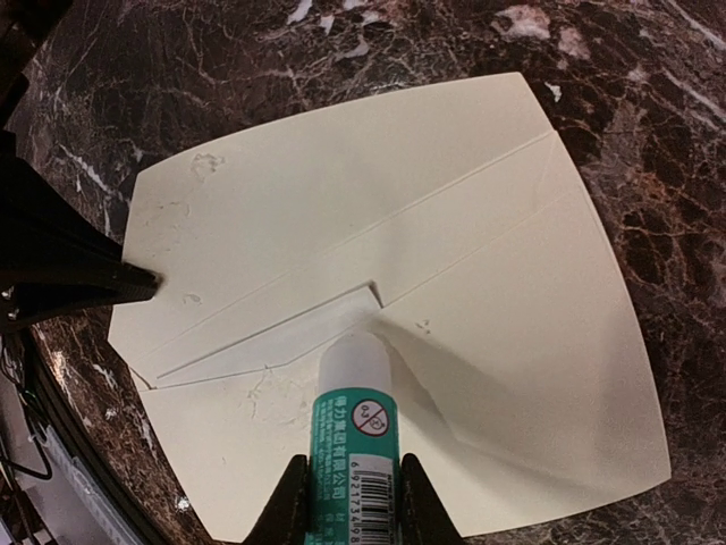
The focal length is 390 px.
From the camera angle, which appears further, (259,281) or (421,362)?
(259,281)

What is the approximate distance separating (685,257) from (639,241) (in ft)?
0.05

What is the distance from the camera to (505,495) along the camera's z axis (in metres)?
0.10

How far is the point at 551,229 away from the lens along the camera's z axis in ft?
0.30

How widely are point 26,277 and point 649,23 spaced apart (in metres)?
0.20

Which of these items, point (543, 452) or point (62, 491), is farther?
point (62, 491)

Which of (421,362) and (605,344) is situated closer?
(605,344)

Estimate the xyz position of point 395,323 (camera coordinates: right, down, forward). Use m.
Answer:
(0.013, 0.015, 0.114)

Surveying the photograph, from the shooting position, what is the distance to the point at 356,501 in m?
0.07

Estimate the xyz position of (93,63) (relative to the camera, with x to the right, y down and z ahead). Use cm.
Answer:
(-15.8, -12.8, 17.7)

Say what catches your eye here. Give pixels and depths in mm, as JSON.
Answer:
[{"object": "green glue stick", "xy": [354, 432], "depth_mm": 85}]

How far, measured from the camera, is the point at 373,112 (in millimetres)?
109

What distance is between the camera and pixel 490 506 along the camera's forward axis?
0.11 meters

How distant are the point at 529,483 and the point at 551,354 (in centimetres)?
4.4

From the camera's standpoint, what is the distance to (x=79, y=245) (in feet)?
0.38

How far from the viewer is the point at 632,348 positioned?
8.5 centimetres

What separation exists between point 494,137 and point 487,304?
0.149 feet

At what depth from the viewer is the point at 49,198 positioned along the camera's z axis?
4.28 inches
